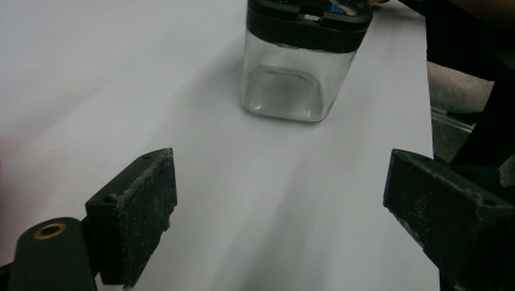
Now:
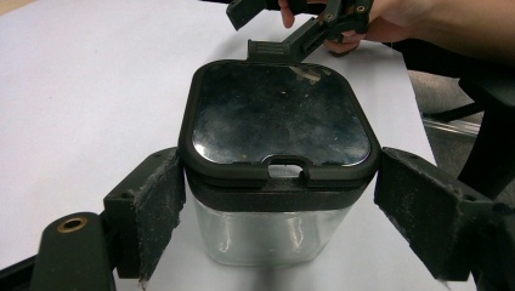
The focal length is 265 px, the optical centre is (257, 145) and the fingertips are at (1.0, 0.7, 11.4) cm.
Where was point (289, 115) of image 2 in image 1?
out of view
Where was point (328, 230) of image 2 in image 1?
[336, 81]
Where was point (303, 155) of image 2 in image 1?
[324, 8]
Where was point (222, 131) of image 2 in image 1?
out of view
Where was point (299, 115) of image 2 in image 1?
out of view
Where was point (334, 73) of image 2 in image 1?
out of view
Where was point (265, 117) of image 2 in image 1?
out of view
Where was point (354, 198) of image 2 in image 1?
[354, 43]
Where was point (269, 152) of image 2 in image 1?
[301, 3]
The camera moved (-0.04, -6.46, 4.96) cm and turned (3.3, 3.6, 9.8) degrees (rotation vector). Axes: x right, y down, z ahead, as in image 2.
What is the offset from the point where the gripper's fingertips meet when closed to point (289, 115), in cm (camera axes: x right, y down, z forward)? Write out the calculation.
In image 1: out of view, so can't triangulate
Estimated depth ≈ 9.1 cm
Right of the camera = (x - centre x) * depth / focal length = (289 - 257) * 9.1 / 265 = 1.1 cm
Down from the camera = (y - centre y) * depth / focal length = (115 - 145) * 9.1 / 265 = -1.0 cm
From the fingertips = (right, down, depth) - fingertips = (1.1, -1.0, 9.1) - (1.0, 0.7, 11.4) = (0.1, -1.7, -2.3) cm
If I closed now, would that point be between the fingertips? no
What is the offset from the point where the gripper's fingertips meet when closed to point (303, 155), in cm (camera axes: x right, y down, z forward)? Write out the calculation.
In image 1: (324, 8)
Lens distortion: small
Corrected for the turn = (324, 8) rotated by (-3.3, -3.6, -9.8) degrees = (283, 21)
Parallax in y = 21 - 155 = -134 px
Pixels from centre = 21 - 145 = -124 px
Depth = (focal length * move down - pixels from centre * move ahead) / parallax = (265 * (-6.46) - (-124) * 4.96) / (-134) = (-1711.9 - (-615.04)) / (-134) = -1096.86 / (-134) = 8.2 cm
Right of the camera = (x - centre x) * depth / focal length = (303 - 257) * 8.2 / 265 = 1.4 cm
Down from the camera = (y - centre y) * depth / focal length = (155 - 145) * 8.2 / 265 = 0.3 cm
From the fingertips = (right, down, depth) - fingertips = (1.4, 0.3, 8.2) - (1.0, 0.7, 11.4) = (0.4, -0.4, -3.2) cm
If I closed now, would that point be between the fingertips? maybe
